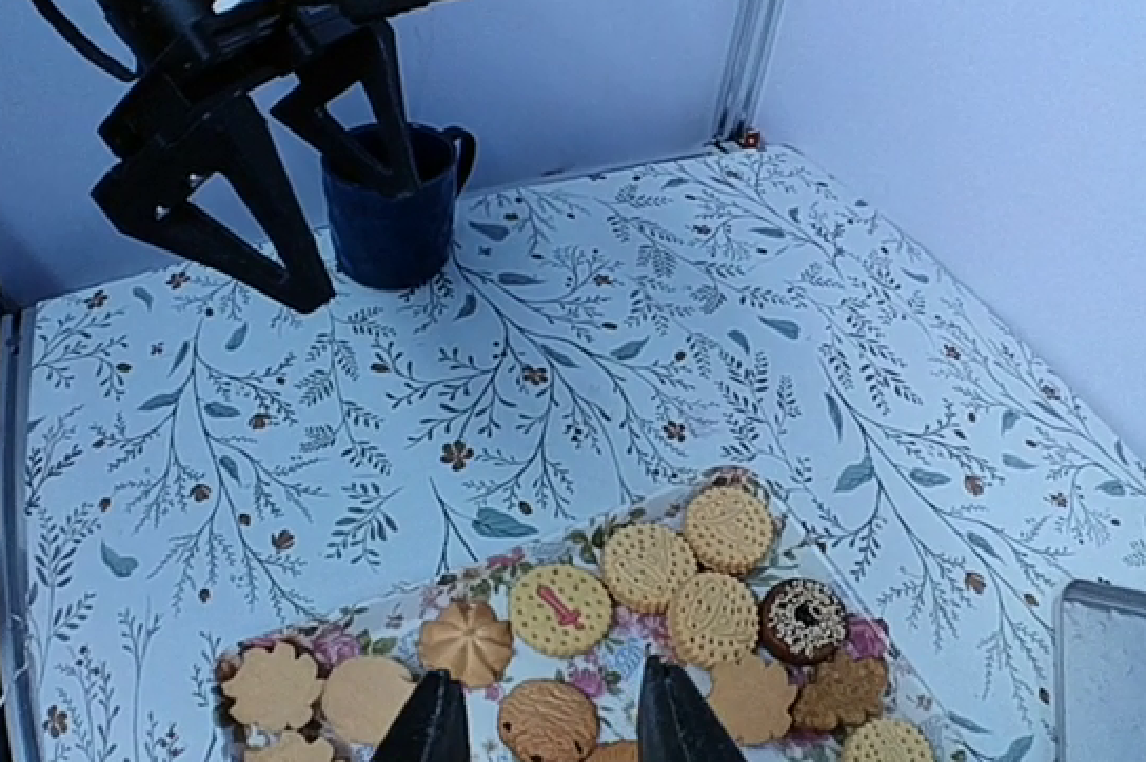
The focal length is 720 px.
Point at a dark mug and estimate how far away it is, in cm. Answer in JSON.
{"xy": [394, 241], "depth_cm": 44.7}
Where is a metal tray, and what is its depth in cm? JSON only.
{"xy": [1134, 651], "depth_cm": 29.9}
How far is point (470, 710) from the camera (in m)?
0.279
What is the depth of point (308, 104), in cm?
30.2
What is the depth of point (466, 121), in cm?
59.9
